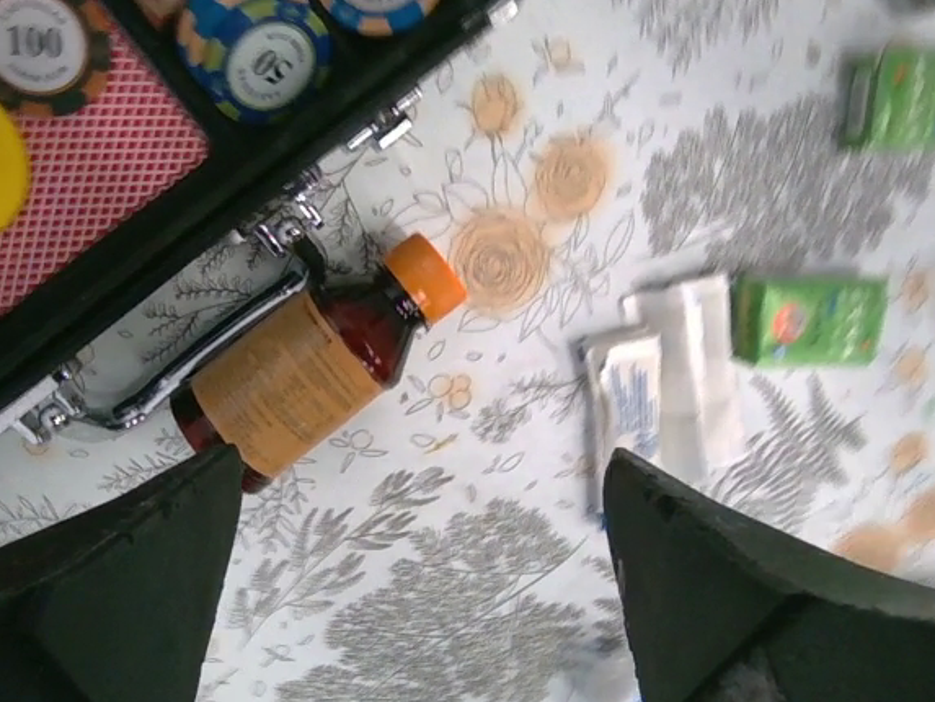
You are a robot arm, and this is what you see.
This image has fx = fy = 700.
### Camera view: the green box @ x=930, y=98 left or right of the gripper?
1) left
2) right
2

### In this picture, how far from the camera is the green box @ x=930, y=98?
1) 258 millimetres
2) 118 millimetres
1

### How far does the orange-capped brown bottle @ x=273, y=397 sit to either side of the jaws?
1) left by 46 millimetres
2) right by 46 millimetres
1

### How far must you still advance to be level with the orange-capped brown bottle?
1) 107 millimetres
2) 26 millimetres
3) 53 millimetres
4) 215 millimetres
3

